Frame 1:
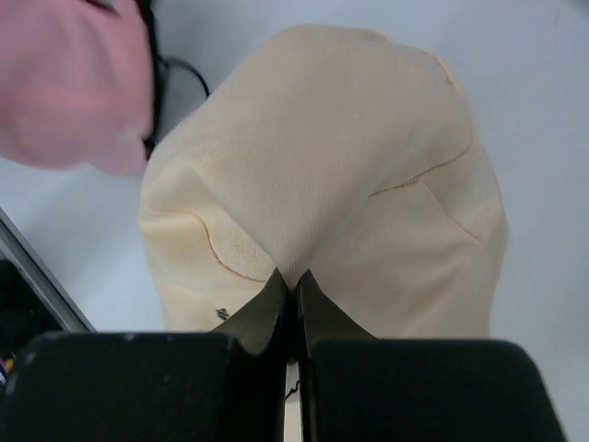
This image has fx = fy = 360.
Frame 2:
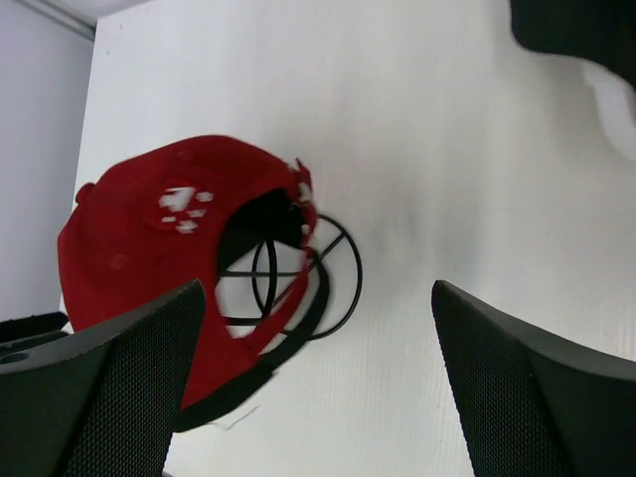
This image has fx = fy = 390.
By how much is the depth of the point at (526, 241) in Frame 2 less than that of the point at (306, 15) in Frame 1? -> 9.5 cm
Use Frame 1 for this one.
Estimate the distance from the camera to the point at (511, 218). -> about 39.1 cm
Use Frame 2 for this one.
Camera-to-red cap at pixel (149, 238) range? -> about 21.0 cm
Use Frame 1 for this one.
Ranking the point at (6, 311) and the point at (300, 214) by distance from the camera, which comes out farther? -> the point at (6, 311)
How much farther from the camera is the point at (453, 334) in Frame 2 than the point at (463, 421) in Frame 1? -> 9.6 cm
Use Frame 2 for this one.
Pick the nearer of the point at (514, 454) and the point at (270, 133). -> the point at (514, 454)
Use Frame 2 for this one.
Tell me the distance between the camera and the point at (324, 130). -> about 45.5 cm
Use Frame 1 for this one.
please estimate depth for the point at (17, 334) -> about 44.7 cm
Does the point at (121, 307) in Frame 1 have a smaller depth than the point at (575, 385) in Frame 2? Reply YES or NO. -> NO
